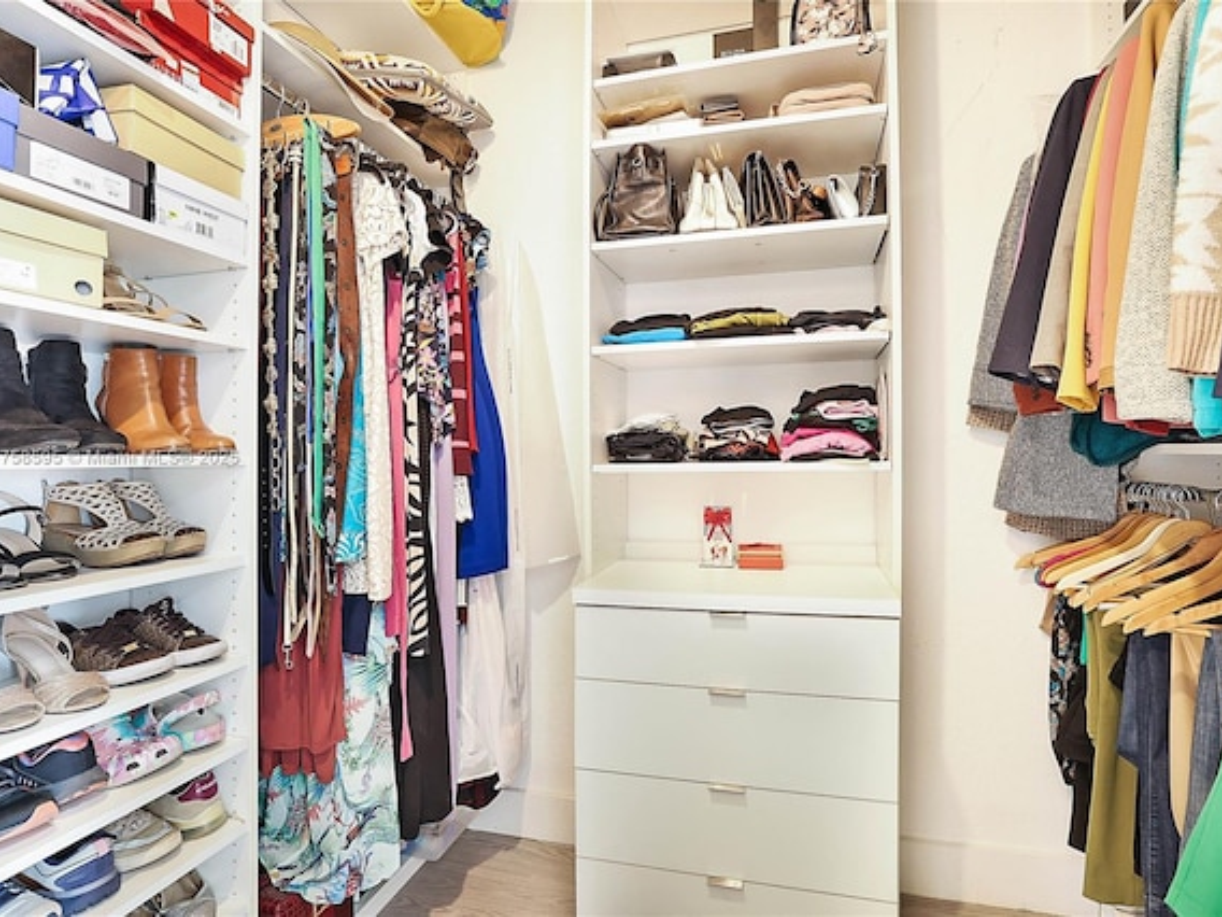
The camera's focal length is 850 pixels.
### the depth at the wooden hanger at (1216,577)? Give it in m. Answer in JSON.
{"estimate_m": 1.36}

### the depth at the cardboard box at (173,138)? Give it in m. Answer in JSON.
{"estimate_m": 1.46}

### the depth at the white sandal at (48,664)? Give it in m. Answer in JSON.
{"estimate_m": 1.35}

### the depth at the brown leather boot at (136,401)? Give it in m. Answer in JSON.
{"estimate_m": 1.51}

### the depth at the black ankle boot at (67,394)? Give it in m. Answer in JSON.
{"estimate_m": 1.43}

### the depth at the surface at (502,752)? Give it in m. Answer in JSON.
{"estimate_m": 2.16}

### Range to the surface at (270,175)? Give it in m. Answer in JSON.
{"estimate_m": 1.63}

